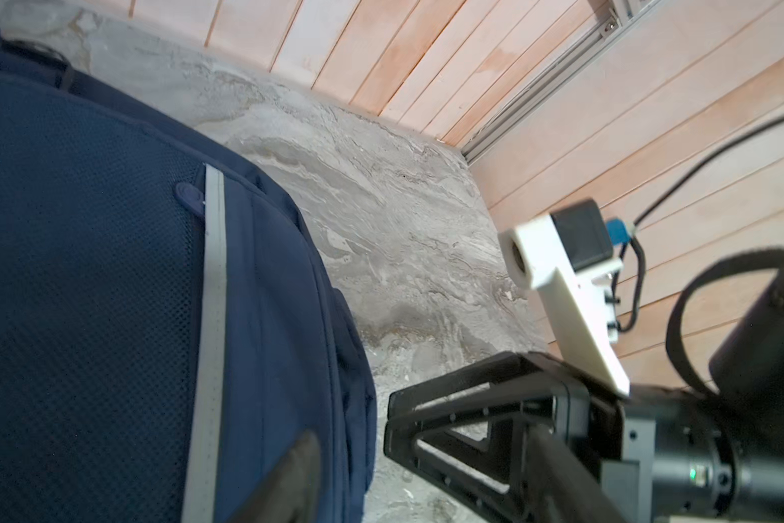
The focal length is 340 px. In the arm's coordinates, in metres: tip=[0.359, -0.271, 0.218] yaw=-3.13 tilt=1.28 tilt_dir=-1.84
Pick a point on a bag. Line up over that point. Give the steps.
Bag: at (112, 221)
Spot straight below the gripper: (284, 486)
Offset right in the image ~ -0.098 m
Offset up in the image ~ 0.082 m
Image right, in the arm's axes = (cos(yaw), sin(yaw)) = (cos(-3.13), sin(-3.13)) = (-1.000, -0.012)
Image up, in the arm's axes = (-sin(yaw), cos(yaw)) = (0.012, -1.000)
Move = offset right * image right + offset up * image up = -0.098 * (-1.000, -0.012) + 0.082 * (0.012, -1.000) = (0.099, -0.081) m
Target = tip + move = (0.359, -0.271) + (0.099, -0.081) = (0.458, -0.352) m
Length of the move = sqrt(0.099**2 + (-0.081)**2) = 0.128 m
Lined up already (within 0.02 m)? 0.128 >= 0.02, so no
